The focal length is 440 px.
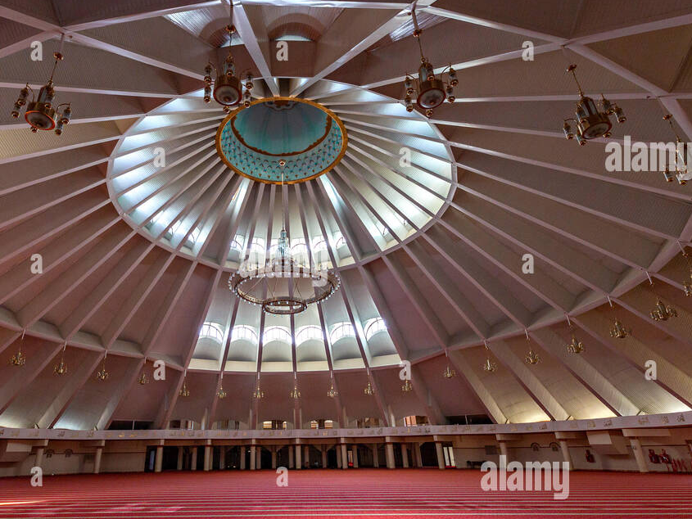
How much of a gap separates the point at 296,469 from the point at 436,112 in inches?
903

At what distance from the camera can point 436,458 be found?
26.8 meters

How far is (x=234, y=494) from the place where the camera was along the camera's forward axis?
10.4 metres

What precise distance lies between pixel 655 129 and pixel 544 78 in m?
2.76

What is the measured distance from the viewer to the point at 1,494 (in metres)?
10.7

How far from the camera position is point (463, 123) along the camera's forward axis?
1128cm

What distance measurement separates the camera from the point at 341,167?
17.1m

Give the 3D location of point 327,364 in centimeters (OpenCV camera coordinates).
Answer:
(-120, 622, 2505)

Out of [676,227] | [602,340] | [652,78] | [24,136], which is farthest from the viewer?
[602,340]

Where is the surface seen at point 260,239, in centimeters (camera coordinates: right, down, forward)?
(-429, -91, 2105)

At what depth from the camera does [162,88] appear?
9.82m

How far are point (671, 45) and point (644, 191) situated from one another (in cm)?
553

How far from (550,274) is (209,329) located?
54.9 feet

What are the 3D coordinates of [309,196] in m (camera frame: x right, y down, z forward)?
(-1.70, -2.62, 18.95)

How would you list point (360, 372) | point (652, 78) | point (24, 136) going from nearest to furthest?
point (652, 78)
point (24, 136)
point (360, 372)

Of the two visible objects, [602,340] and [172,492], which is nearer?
[172,492]

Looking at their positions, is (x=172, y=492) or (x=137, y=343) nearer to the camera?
(x=172, y=492)

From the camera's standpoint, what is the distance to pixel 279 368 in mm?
25390

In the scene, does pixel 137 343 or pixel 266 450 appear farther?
pixel 266 450

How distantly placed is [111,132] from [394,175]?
10.2m

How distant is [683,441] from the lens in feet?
68.8

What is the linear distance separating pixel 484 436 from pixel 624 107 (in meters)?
19.7

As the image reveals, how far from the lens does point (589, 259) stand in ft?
55.2
